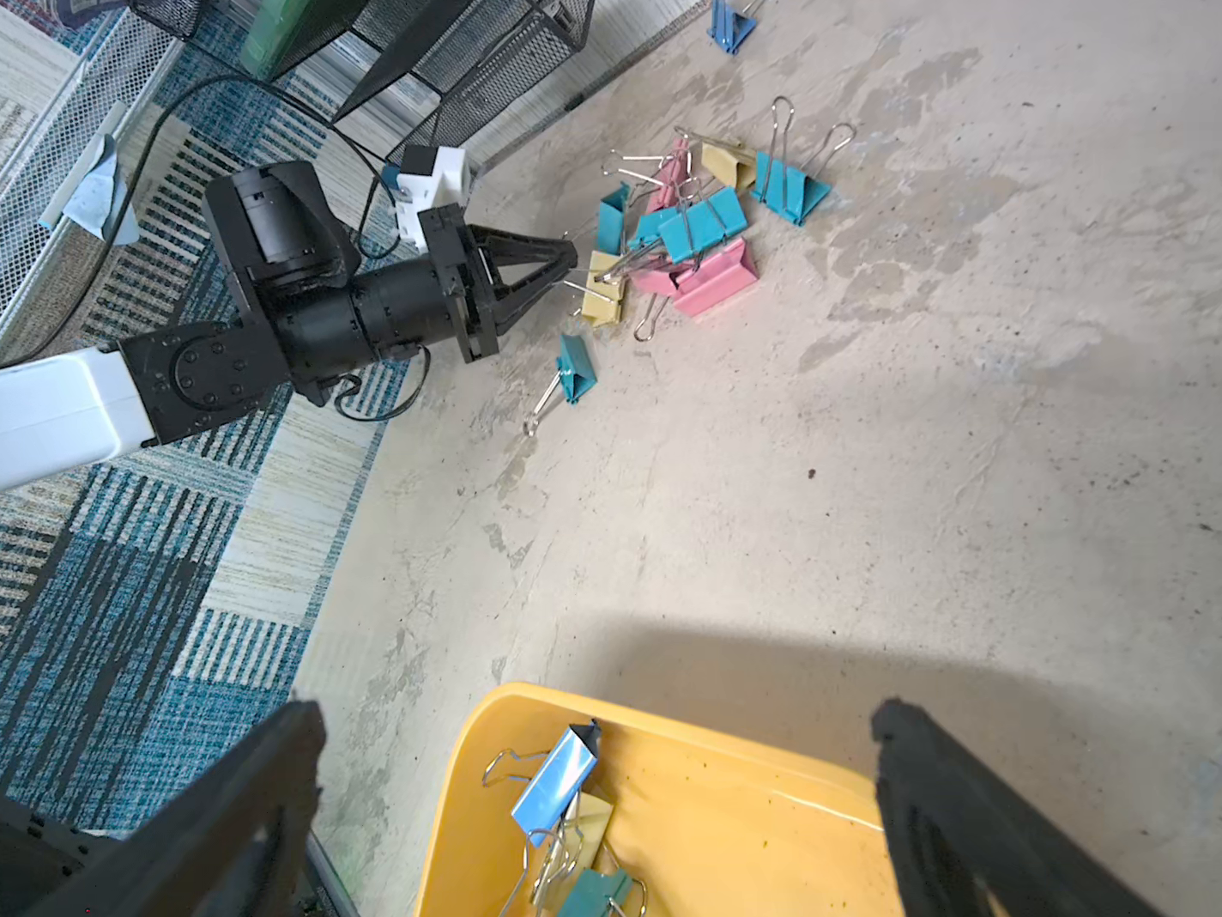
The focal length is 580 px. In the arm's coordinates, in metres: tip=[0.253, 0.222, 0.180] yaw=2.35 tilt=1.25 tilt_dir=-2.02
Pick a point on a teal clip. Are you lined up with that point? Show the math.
Teal clip: pixel (609, 229)
Where the gripper would land if it went straight down: (965, 815)
Gap right in the picture ≈ -0.119 m
Gap up in the picture ≈ 0.361 m
Picture right, in the arm's axes = (cos(yaw), sin(yaw)) = (cos(2.35), sin(2.35)) = (-0.703, 0.711)
Picture up, in the arm's axes = (-sin(yaw), cos(yaw)) = (-0.711, -0.703)
Move = gap right * picture right + gap up * picture up = -0.119 * (-0.703, 0.711) + 0.361 * (-0.711, -0.703) = (-0.173, -0.338) m
New position = tip + move = (0.253, 0.222) + (-0.173, -0.338) = (0.080, -0.116) m
Length of the move = sqrt((-0.173)^2 + (-0.338)^2) = 0.380 m
Lined up (within 0.02 m)? 0.380 >= 0.02, so no
